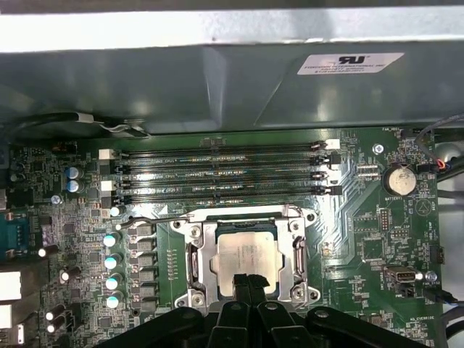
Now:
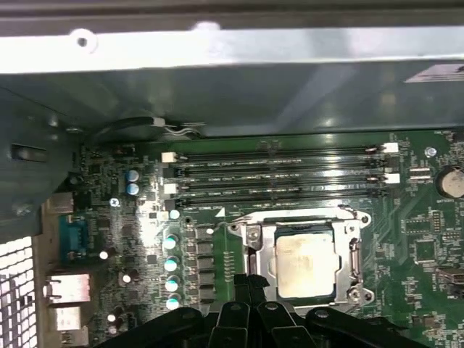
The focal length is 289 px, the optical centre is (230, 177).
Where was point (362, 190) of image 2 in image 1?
[306, 187]
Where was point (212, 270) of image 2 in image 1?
[155, 268]
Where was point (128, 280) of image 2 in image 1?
[66, 277]
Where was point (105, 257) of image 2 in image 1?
[43, 254]
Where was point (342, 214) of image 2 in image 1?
[286, 212]
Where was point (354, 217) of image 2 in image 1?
[299, 215]
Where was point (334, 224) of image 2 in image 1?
[277, 222]
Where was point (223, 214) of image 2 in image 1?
[166, 212]
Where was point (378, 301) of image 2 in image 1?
[324, 300]
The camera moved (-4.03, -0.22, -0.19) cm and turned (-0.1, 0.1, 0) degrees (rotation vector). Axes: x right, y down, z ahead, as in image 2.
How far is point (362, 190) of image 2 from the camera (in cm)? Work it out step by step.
In image 1: (306, 187)
Lens distortion: small
With the camera's turn undone = (306, 187) rotated by (0.1, -0.1, 0) degrees = (305, 186)
Disparity in x = 305 - 362 = -57 px
Pixels from centre = 305 - 230 = 75 px
Depth = (focal length * move right - pixels from centre * move ahead) / disparity = (289 * (-4.03) - 75 * (-0.19)) / (-57) = (-1164.67 - (-14.25)) / (-57) = -1150.42 / (-57) = 20.2 cm
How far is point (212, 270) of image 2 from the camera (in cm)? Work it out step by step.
In image 1: (155, 268)
Lens distortion: small
With the camera's turn undone = (155, 268) rotated by (0.1, -0.1, 0) degrees = (155, 267)
Disparity in x = 155 - 212 = -57 px
Pixels from centre = 155 - 230 = -75 px
Depth = (focal length * move right - pixels from centre * move ahead) / disparity = (289 * (-4.03) - (-75) * (-0.19)) / (-57) = (-1164.67 - 14.25) / (-57) = -1178.92 / (-57) = 20.7 cm
